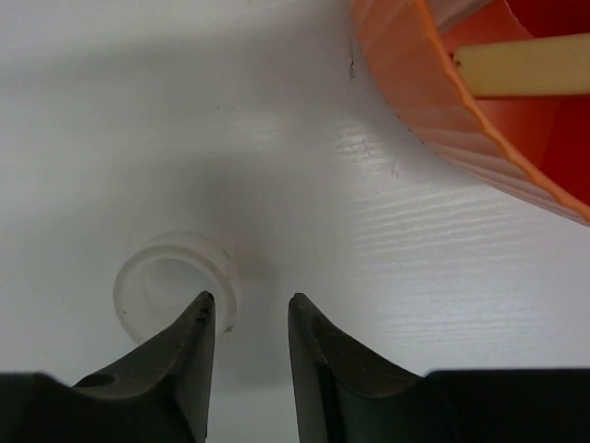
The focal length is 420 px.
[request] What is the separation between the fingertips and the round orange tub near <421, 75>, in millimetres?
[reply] 94
